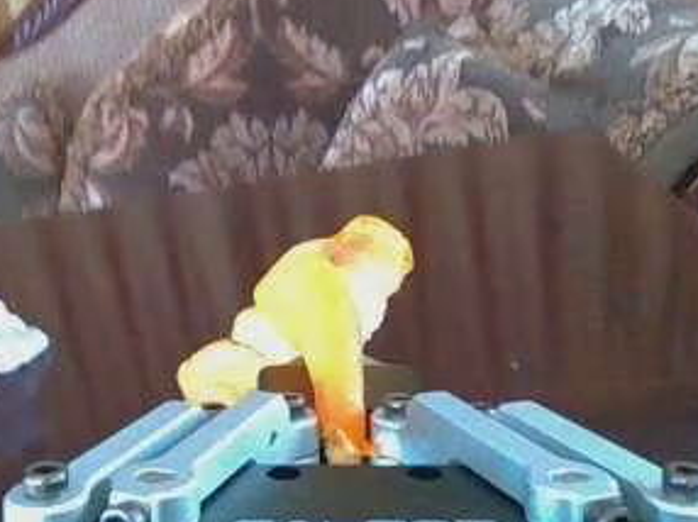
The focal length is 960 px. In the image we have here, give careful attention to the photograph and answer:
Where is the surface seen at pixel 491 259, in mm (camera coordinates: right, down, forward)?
(71, -1, 485)

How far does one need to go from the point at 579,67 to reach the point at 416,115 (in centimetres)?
20.2

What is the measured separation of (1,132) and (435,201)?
3.912 ft

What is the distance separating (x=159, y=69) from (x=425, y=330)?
45.29 inches

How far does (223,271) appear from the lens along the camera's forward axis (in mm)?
509

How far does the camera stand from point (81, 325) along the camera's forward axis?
0.476 metres

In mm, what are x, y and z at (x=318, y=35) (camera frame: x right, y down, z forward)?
(-48, -351, 1461)

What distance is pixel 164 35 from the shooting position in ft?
4.941

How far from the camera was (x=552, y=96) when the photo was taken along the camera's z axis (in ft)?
3.429

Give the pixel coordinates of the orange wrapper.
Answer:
(308, 315)

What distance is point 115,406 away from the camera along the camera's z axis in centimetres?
41.3

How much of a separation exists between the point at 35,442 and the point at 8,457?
12 mm

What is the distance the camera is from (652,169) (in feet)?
3.241

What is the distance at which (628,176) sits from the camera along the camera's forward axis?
55.2 centimetres

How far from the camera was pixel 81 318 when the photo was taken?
48.3cm
